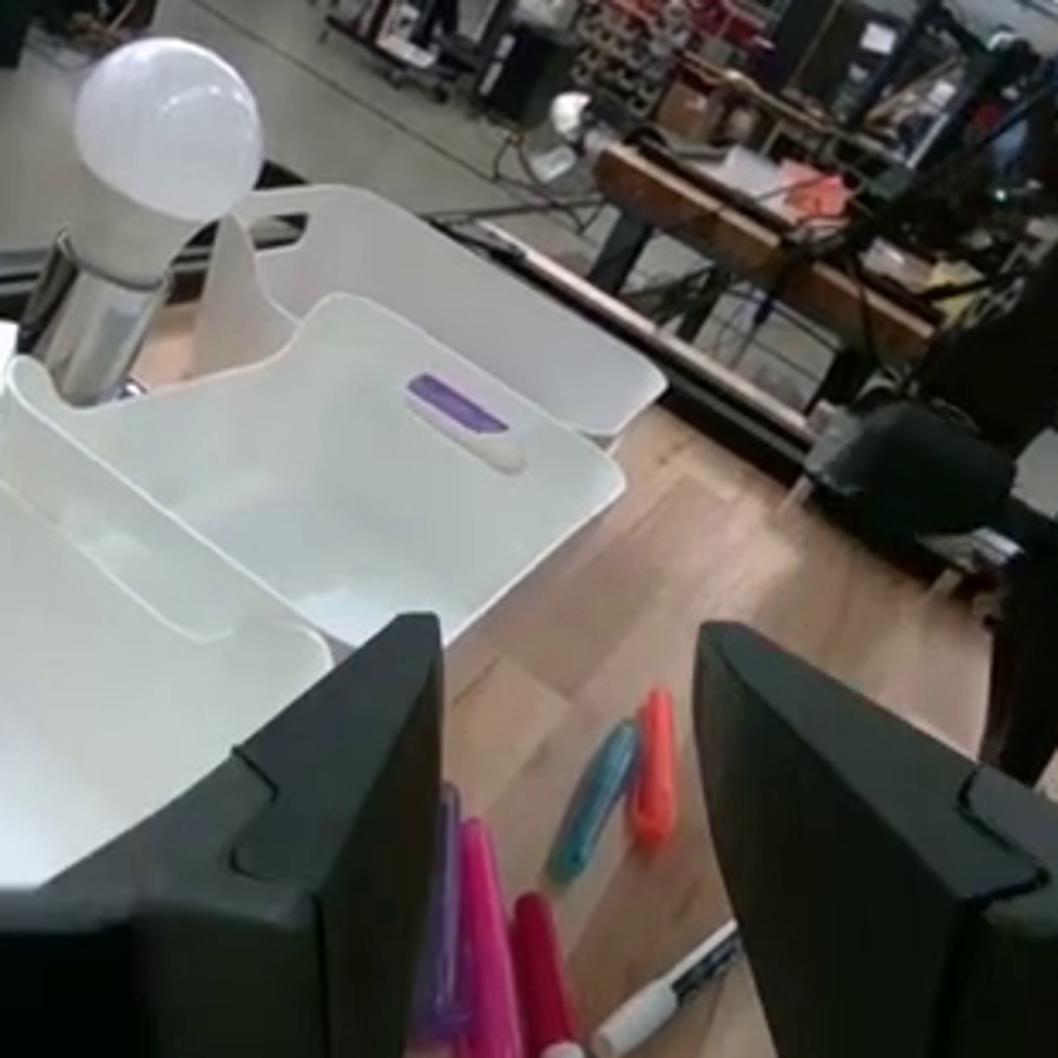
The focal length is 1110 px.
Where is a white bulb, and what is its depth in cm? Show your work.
Location: (165, 121)
Opposite edges: (161, 269), (173, 41)
Apparent size = √((173 - 161)² + (269 - 41)²) = 228 px
True size ≈ 6.9 cm
Distance from the camera = focal length · true size / apparent size = 1110 · 6.9 / 228 = 33.6 cm
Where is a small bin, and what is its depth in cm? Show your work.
Location: (370, 254)
Opposite edges: (209, 269), (620, 341)
Apparent size = √((620 - 209)² + (341 - 269)²) = 417 px
True size ≈ 20.1 cm
Distance from the camera = focal length · true size / apparent size = 1110 · 20.1 / 417 = 53.5 cm
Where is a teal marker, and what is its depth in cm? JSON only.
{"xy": [605, 776], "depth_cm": 38.3}
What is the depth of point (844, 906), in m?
0.074
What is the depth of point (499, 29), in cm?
390.2
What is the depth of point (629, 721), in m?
0.424
